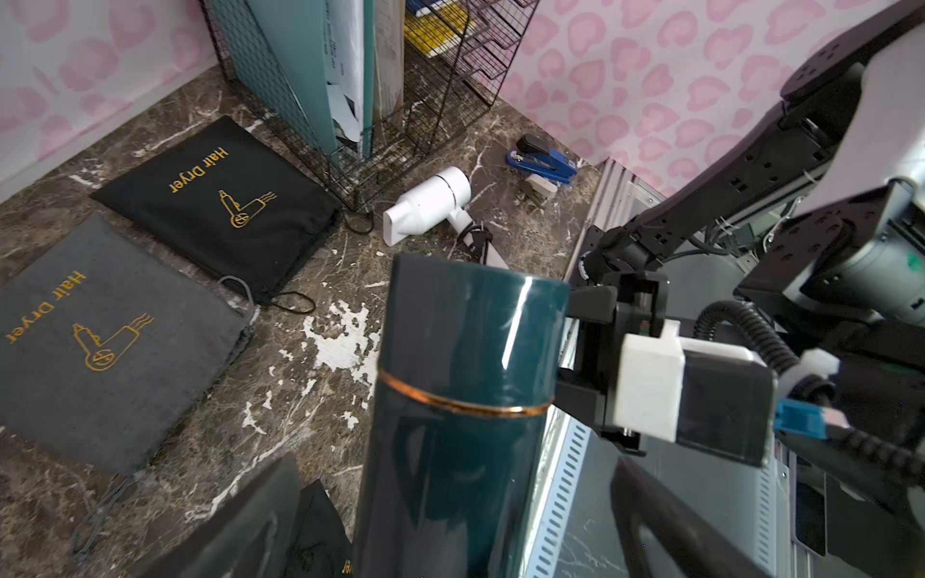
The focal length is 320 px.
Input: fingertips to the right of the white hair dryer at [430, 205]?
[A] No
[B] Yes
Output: B
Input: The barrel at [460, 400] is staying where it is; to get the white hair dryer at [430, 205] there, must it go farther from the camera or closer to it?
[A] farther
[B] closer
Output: B
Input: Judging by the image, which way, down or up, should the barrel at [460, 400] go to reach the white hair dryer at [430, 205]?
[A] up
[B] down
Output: A
